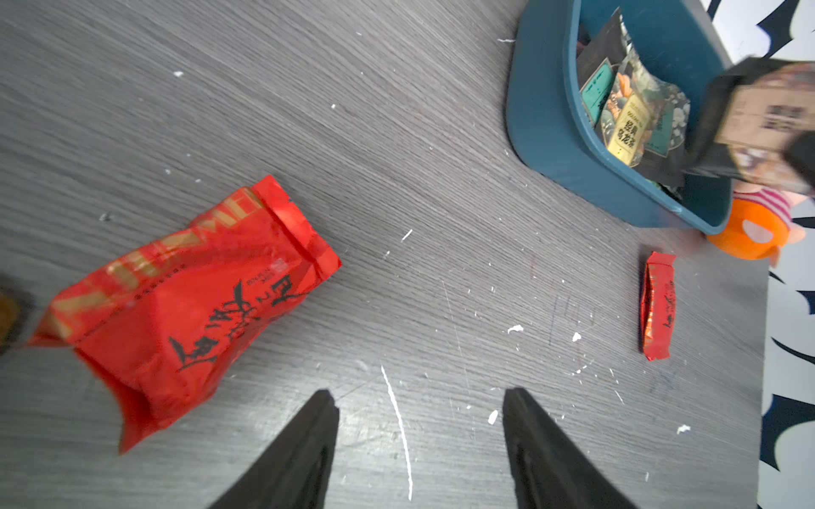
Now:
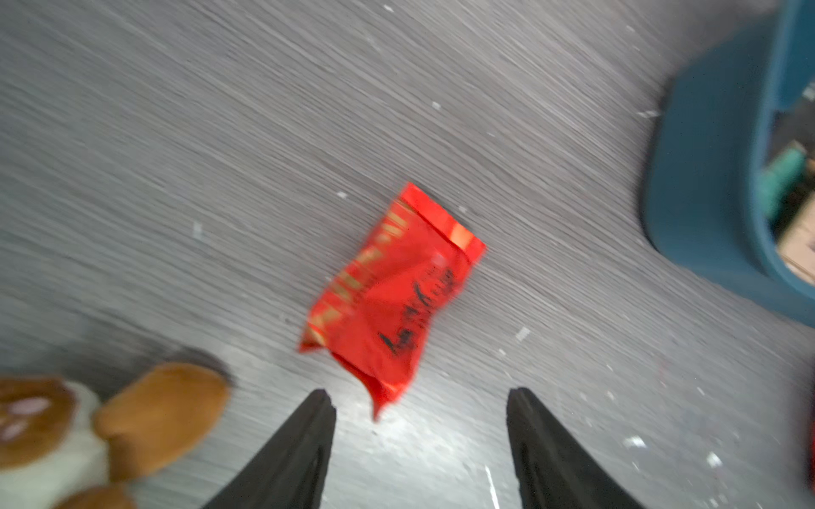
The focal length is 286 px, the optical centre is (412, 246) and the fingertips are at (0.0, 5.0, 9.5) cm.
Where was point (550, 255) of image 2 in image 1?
[429, 159]
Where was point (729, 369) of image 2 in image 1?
[582, 263]
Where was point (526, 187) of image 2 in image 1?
[400, 92]
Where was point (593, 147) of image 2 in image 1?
[462, 63]
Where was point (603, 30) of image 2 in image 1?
out of view
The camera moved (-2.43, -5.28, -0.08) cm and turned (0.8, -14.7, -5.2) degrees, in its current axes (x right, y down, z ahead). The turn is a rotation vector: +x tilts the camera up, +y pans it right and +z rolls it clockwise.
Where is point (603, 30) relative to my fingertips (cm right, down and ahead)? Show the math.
In image 1: out of view, so can't triangulate
Estimated depth ≈ 19.5 cm
Right of the camera ≈ 13.1 cm
Down from the camera ≈ -13.9 cm
Offset = (right, down, depth) - fingertips = (13.1, -13.9, 19.5) - (0.0, 5.0, 9.5) = (13.1, -18.9, 10.0) cm
Between the fingers? no
